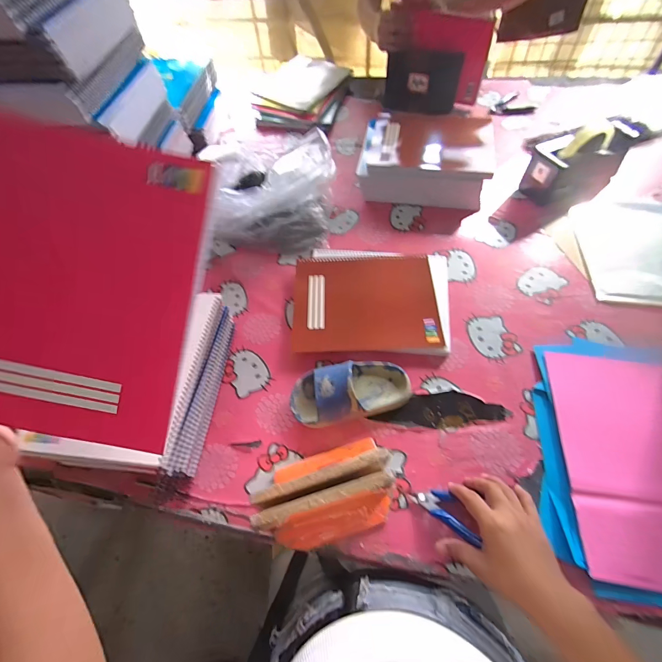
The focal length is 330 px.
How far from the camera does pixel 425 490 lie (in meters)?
0.438

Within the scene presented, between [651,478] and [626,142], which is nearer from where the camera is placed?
[651,478]

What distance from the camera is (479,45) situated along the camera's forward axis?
0.786 metres

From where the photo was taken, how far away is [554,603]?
1.000ft

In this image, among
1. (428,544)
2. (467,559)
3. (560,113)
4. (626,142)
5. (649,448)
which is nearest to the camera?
(467,559)

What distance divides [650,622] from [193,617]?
119.0 cm

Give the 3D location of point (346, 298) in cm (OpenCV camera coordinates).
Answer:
(2.7, -5.7, 58.2)

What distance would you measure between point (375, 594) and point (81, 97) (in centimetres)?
80.7

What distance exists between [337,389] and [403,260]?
0.963 ft

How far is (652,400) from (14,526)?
0.762m

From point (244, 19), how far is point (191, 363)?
2.001m

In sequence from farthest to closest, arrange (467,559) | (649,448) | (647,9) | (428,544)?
(647,9) > (649,448) > (428,544) > (467,559)

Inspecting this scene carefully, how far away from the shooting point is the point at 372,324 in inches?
22.01

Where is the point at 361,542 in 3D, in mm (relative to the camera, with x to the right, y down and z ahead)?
(38, 267, 413)

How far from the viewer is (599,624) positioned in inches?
11.26

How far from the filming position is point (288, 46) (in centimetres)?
151.2

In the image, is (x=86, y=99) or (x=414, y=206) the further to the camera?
(x=414, y=206)

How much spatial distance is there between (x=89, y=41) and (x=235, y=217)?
317 millimetres

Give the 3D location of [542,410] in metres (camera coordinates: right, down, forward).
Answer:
(0.305, 0.115, 0.473)

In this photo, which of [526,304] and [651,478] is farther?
[526,304]

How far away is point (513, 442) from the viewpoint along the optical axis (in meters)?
0.462

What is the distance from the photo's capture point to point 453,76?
859 millimetres

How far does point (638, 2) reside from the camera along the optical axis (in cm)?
122.3
